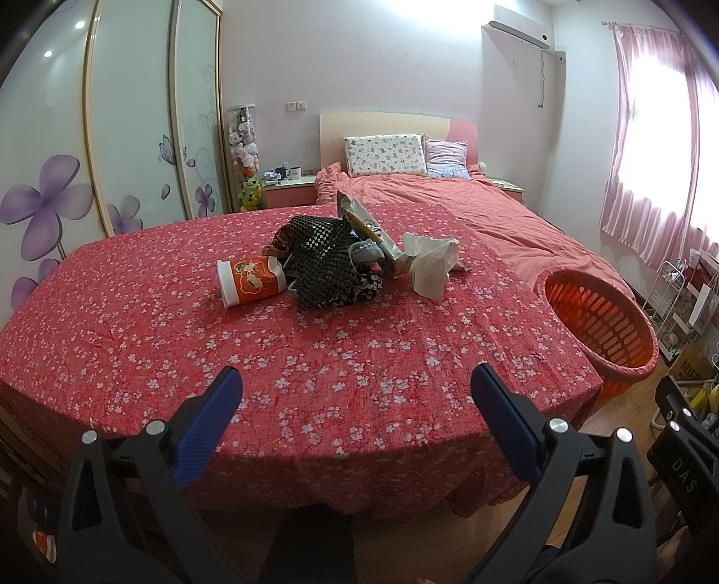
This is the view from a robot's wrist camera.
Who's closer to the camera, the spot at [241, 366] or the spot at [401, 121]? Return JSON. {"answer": "spot at [241, 366]"}
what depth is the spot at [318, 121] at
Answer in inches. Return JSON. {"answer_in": 79.8}
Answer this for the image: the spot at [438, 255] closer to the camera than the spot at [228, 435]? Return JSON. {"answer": false}
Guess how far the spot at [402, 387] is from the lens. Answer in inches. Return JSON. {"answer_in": 9.1}
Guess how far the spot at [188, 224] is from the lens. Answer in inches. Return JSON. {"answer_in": 22.8}
